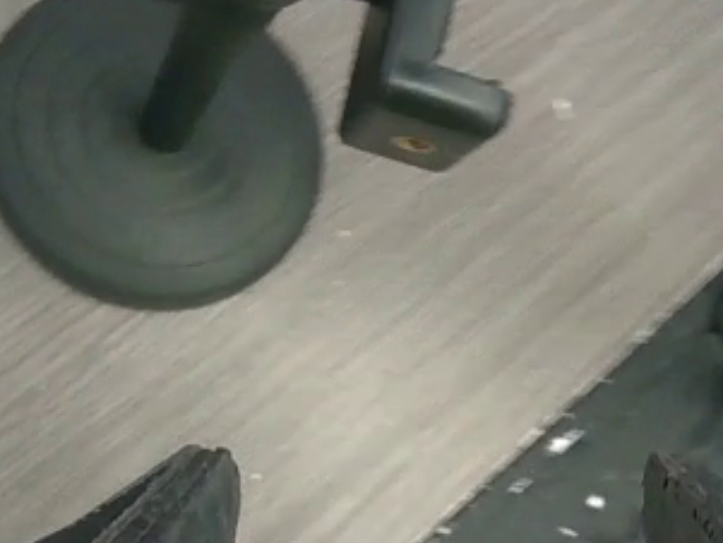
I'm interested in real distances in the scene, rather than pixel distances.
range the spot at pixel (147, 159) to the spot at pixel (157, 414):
8.3 cm
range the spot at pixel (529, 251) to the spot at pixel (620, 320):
5.1 cm
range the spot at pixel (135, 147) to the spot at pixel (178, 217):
2.6 cm
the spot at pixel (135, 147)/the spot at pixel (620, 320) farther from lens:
the spot at pixel (620, 320)
